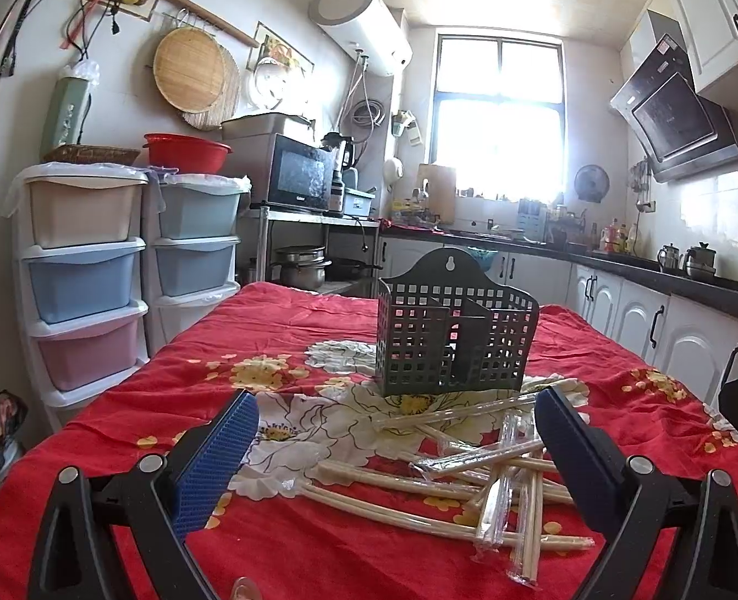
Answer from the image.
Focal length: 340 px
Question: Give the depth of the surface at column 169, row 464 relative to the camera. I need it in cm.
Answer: 6.6 centimetres

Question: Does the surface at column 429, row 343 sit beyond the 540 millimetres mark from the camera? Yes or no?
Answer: no

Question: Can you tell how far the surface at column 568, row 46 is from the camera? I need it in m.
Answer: 1.937 metres

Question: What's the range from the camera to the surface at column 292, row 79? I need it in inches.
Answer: 57.3 inches

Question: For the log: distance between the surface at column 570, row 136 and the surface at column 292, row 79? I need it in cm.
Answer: 208.7 centimetres

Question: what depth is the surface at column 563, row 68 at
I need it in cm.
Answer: 201.2 centimetres

